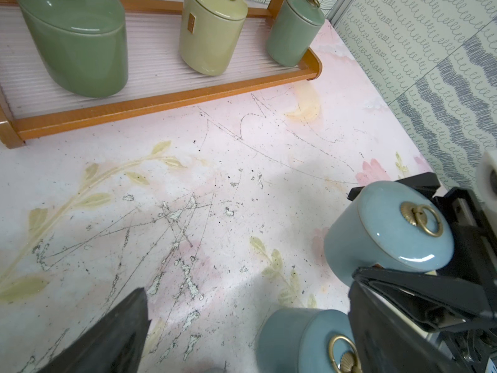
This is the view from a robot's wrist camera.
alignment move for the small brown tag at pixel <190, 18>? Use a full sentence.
The sideways and vertical offset from the gripper's axis to the small brown tag at pixel <190, 18> is 7.3 centimeters left and 13.9 centimeters up.
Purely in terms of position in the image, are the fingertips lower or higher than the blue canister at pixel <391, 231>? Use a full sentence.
The fingertips are lower in the image.
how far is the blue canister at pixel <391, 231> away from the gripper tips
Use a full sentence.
Measured at the fingertips, my distance to the blue canister at pixel <391, 231> is 13.4 centimeters.
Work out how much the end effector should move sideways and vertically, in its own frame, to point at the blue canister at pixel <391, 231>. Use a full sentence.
The sideways and vertical offset from the gripper's axis to the blue canister at pixel <391, 231> is 11.3 centimeters right and 2.0 centimeters down.
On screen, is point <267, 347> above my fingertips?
No.
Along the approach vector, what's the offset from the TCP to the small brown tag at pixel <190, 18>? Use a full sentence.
Only counting the approach direction, the small brown tag at pixel <190, 18> is forward of the fingertip plane by 25.4 centimeters.
